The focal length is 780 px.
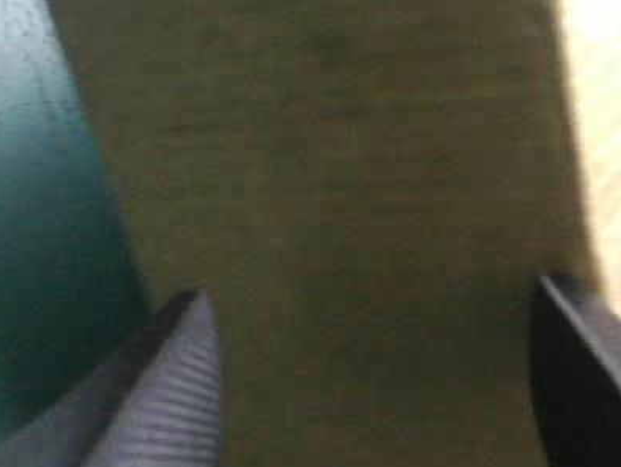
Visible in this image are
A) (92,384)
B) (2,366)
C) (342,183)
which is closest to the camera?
(92,384)

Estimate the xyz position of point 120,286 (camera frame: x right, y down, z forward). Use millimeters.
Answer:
(-70, 19, 303)

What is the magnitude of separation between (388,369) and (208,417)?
0.140 ft

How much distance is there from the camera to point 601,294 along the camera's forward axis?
0.393 feet

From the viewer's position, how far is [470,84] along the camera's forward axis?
0.368 feet

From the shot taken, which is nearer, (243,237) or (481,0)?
(481,0)

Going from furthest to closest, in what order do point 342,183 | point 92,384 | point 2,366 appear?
point 2,366
point 342,183
point 92,384

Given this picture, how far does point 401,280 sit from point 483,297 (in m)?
0.01

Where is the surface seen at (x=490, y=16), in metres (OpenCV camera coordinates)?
(0.025, -0.030, 0.106)

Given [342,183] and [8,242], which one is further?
[8,242]

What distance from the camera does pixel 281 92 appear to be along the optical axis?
5.14 inches

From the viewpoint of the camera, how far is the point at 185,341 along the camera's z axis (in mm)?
104

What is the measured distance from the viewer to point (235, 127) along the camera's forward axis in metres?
0.14

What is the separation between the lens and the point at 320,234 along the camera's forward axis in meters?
0.14

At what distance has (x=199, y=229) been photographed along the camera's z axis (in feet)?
0.52

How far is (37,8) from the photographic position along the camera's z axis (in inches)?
12.05

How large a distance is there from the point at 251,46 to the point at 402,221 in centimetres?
3.9

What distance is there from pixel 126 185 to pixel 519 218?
0.273 feet

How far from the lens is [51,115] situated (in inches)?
11.83

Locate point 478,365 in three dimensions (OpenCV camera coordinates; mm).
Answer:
(29, 22, 135)

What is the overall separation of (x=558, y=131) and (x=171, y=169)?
7.7 centimetres
